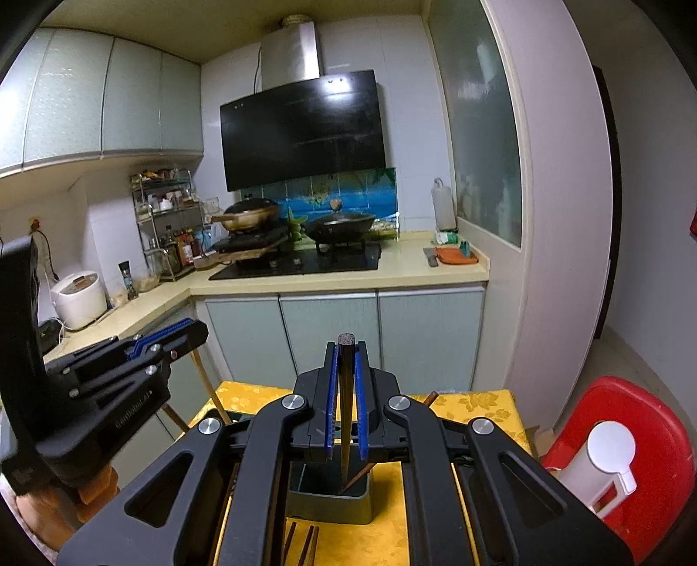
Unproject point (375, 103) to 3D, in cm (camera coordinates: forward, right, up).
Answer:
(103.6, 14.0, 85.2)

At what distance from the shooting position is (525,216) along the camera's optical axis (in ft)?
1.682

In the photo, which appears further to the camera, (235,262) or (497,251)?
(235,262)

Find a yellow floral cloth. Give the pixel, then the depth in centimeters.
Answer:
[475,405], 44.2 centimeters

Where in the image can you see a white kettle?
(605,461)

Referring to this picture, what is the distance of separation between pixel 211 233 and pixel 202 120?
29.72 inches

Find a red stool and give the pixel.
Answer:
(631,405)

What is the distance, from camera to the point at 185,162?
1294 millimetres

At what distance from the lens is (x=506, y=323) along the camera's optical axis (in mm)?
672

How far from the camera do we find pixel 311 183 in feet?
4.423

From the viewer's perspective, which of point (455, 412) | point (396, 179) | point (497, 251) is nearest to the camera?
point (455, 412)

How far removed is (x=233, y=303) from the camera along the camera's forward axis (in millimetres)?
1022

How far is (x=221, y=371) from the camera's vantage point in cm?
119.9

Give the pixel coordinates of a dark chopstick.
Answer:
[346, 418]

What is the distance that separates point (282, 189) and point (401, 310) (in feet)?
3.087

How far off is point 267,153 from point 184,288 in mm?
765

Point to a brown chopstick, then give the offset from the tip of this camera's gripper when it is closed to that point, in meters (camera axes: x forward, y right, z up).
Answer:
(361, 474), offset (0.119, 0.017, -0.176)

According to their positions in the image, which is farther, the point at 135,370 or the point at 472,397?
the point at 472,397

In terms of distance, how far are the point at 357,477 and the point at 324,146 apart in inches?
49.93

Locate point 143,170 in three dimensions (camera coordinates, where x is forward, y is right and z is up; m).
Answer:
(0.999, -1.041, 0.596)

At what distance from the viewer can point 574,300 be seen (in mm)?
533

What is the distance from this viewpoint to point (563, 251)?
50.0cm
